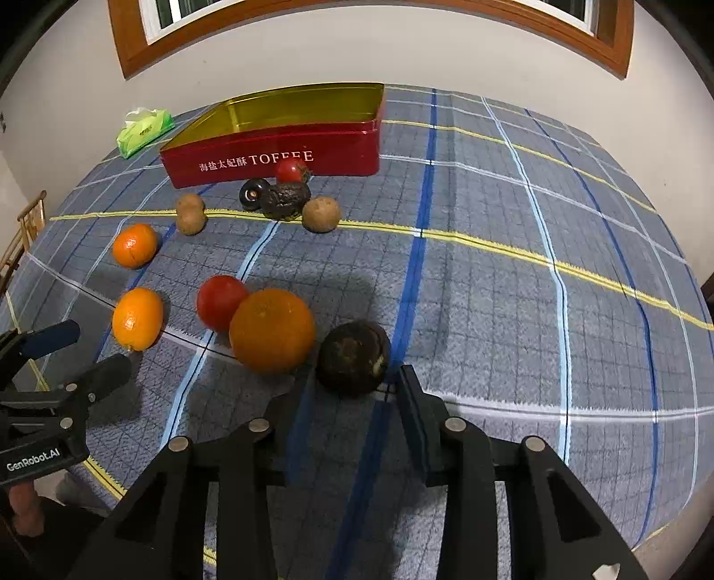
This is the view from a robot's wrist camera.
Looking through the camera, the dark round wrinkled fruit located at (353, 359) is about 4 inches away.
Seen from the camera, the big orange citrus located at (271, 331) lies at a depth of 4 inches.
